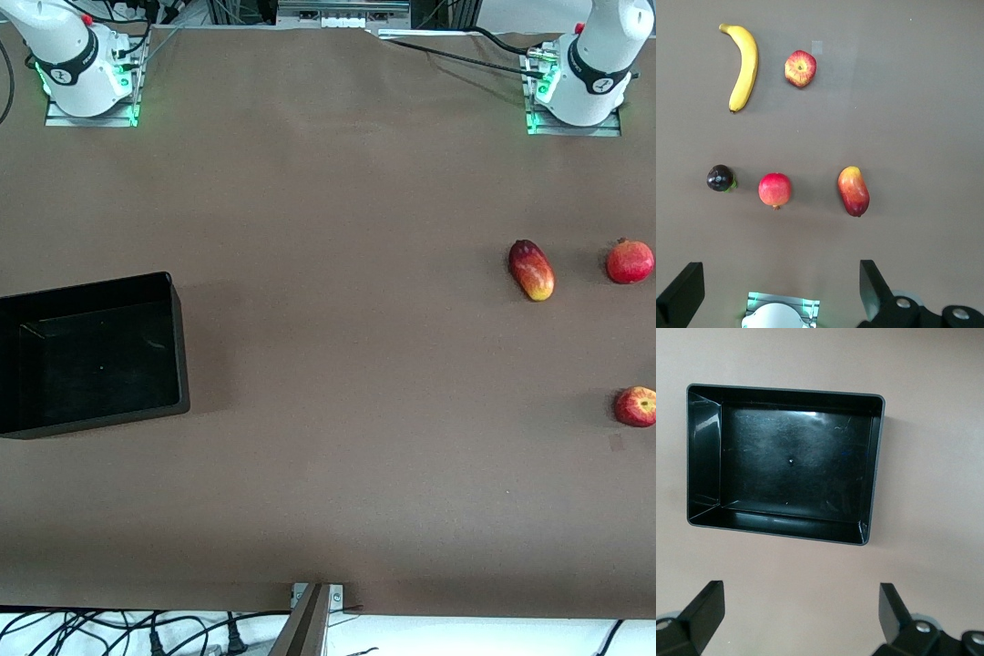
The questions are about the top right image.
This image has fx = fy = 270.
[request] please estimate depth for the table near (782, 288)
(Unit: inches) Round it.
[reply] Looks like 29 in.
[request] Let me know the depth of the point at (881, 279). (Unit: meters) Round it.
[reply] 0.13 m or so.
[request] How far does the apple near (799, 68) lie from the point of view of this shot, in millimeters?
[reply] That's 568 mm.
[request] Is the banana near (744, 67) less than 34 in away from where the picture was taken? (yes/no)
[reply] Yes
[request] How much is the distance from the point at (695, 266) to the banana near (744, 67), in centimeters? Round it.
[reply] Best guess: 51 cm.
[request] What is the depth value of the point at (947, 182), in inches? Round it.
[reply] 27 in.
